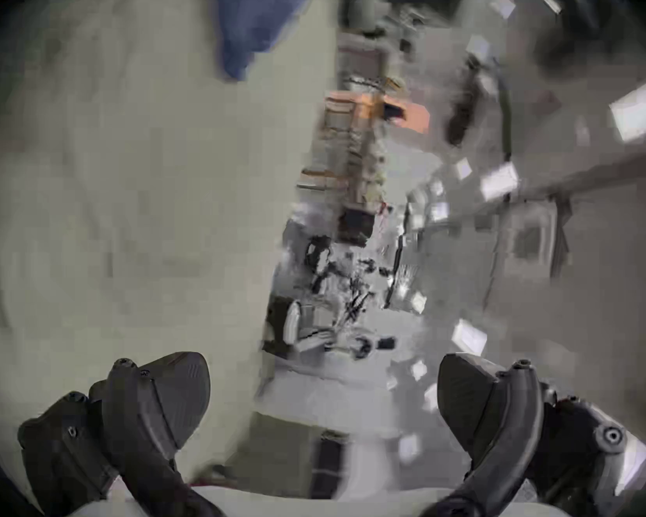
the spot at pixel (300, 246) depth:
3.4 m.
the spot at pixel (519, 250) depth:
2.4 m.
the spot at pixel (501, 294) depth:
4.6 m.
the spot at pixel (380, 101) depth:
1.6 m.
